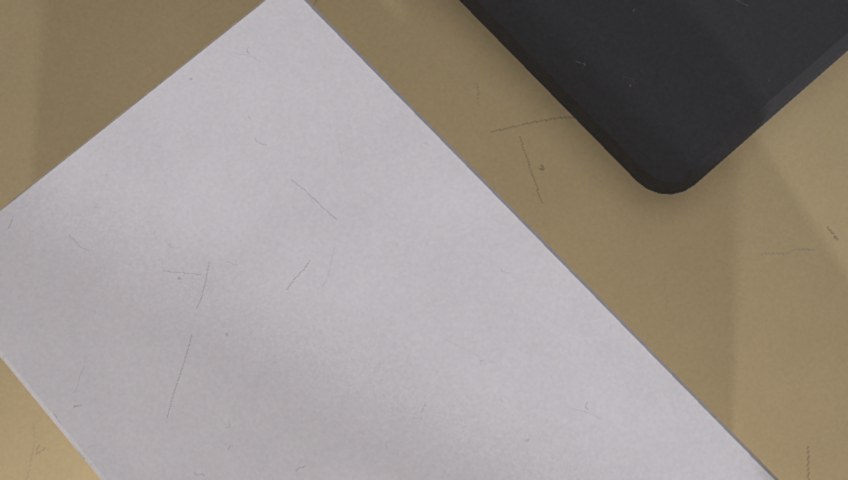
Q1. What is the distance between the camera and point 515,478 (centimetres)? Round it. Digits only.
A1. 20

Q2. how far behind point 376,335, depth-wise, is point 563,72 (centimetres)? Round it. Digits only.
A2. 6

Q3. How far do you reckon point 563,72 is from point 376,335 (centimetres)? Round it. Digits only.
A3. 9

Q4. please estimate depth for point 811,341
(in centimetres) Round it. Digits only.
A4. 26

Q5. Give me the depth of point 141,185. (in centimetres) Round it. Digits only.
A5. 21

